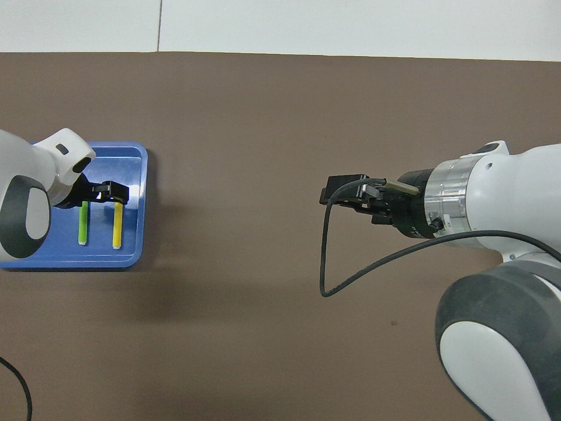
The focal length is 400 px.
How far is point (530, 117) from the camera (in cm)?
92.4
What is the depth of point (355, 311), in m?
0.851
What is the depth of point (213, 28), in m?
0.938
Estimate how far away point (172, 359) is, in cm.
82.7
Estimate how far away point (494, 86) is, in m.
0.931
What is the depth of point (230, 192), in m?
0.887
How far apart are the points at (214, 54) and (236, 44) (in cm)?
5.7
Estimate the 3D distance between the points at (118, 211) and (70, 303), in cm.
21.7
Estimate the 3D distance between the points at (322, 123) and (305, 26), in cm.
24.0
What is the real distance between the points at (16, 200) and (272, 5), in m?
0.698
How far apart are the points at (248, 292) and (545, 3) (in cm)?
97.4
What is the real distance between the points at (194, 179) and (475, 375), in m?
0.758
